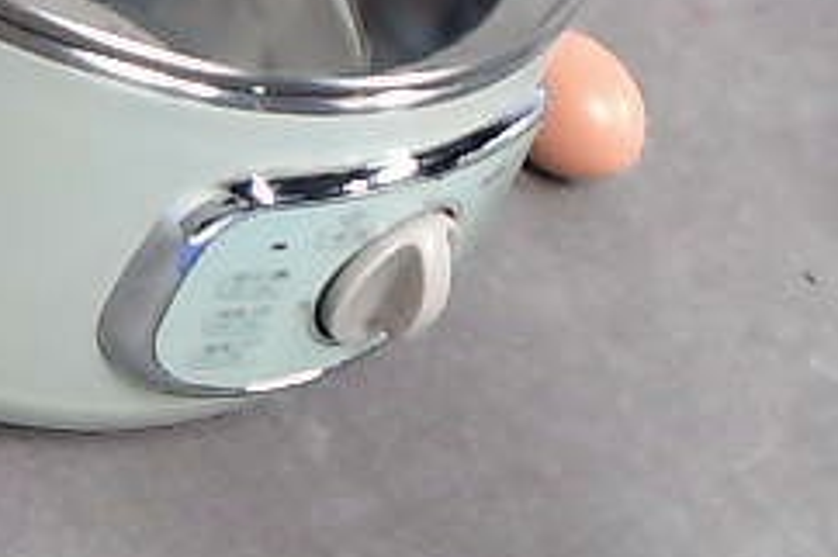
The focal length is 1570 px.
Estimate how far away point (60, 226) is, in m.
0.316
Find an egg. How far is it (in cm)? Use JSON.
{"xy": [593, 133], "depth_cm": 53.1}
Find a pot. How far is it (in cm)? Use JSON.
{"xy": [53, 19], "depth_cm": 28.1}
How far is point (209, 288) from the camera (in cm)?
33.3
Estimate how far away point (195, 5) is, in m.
0.471
